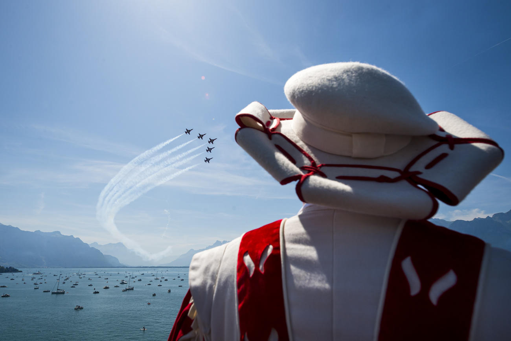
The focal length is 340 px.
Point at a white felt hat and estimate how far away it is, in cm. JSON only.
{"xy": [366, 144], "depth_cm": 51.6}
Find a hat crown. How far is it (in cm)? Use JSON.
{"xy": [357, 100], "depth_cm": 48.6}
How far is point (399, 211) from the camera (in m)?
0.45
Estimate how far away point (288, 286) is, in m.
0.53
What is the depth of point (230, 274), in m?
0.59
